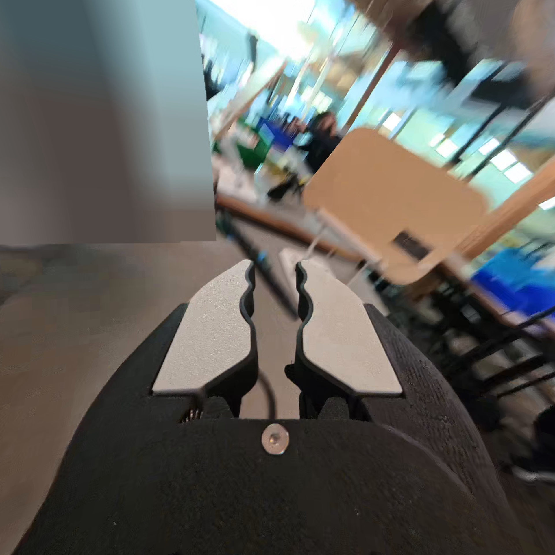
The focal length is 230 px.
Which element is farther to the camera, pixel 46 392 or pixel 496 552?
pixel 46 392

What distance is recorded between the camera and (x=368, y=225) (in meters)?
0.521

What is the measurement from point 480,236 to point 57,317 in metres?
3.157

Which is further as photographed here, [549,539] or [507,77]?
[549,539]

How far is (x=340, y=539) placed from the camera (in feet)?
0.124

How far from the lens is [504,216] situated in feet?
7.309

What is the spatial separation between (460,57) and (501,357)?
3.705 m

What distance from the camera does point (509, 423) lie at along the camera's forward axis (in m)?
1.939

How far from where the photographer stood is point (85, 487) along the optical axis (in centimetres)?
4.6

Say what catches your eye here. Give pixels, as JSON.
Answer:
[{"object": "blurry dark cable", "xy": [270, 276]}]

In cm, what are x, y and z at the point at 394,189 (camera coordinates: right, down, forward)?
(25.1, -19.0, 50.1)

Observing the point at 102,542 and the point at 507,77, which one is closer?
the point at 102,542

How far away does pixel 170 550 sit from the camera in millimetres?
37

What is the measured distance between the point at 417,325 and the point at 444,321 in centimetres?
33.0

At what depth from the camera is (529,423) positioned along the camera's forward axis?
2.108 metres

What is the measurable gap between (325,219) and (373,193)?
116 mm

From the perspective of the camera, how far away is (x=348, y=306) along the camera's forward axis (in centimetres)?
9.3

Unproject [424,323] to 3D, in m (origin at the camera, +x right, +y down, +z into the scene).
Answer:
(1.412, 0.447, 2.241)
